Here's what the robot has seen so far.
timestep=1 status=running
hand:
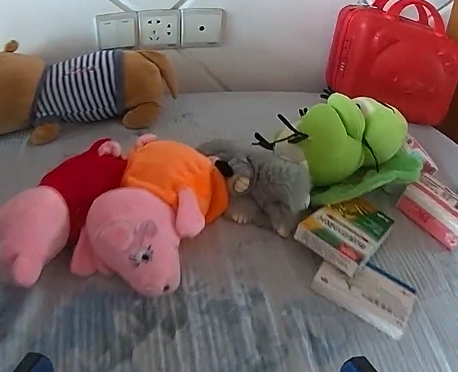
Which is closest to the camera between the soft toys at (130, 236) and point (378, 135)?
Going with the soft toys at (130, 236).
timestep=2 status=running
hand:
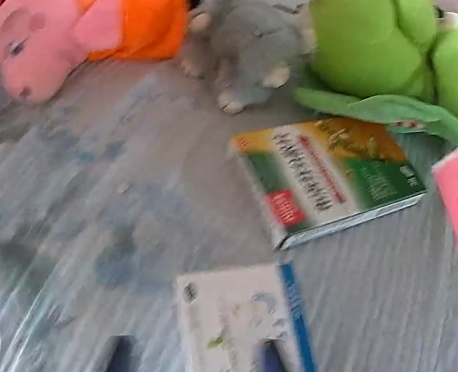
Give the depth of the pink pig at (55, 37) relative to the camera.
Approximately 250 millimetres.
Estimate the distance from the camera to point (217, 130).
Somewhere near 279 millimetres.
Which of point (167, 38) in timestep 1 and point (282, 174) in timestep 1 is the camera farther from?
It would be point (167, 38) in timestep 1.
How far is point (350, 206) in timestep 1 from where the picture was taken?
Approximately 463 millimetres.
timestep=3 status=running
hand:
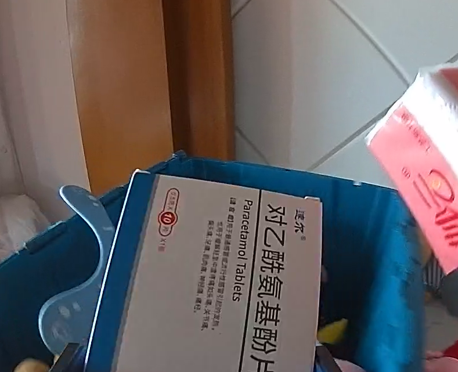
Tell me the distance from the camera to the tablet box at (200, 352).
The camera is 94 millimetres from the tablet box at (200, 352).
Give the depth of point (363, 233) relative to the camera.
Maybe 553 millimetres.
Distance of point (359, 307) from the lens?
546 millimetres or so.
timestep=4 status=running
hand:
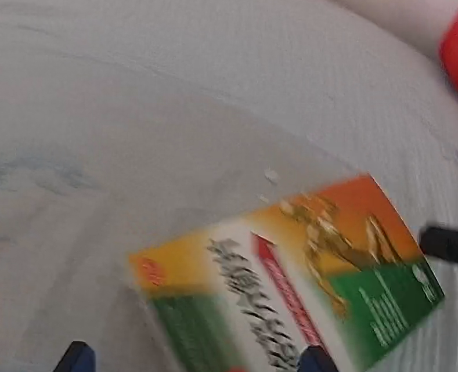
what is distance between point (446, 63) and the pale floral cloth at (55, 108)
About 458 millimetres.
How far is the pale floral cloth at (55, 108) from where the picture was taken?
184 millimetres, roughly.
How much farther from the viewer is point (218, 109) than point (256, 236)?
83 millimetres, approximately.
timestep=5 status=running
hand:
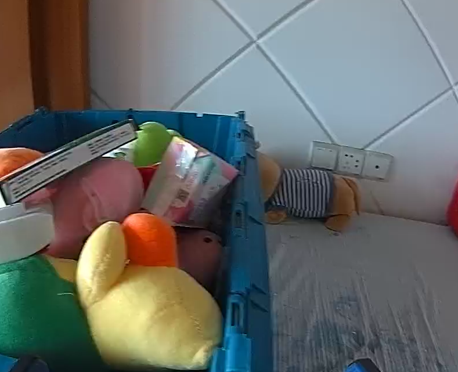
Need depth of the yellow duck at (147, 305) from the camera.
Around 184 millimetres.
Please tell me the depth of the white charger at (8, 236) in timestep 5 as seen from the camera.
That's 186 millimetres.
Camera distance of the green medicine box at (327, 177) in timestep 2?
The depth is 245 millimetres.
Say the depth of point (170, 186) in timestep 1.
Depth: 375 millimetres.
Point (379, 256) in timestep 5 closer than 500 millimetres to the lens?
Nope
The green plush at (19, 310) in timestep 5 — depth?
169 millimetres, roughly.
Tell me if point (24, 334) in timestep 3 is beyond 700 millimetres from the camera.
Nope
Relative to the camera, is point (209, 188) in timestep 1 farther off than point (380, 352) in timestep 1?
Yep
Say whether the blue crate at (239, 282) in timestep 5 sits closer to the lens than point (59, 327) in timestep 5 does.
Nope
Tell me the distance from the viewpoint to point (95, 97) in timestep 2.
Looks like 284 millimetres.
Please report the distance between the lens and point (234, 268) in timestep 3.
I'd say 109 millimetres.
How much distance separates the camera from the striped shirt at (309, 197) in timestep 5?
I'd say 880 millimetres.
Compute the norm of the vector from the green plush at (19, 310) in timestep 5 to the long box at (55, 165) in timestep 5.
I get 115 millimetres.
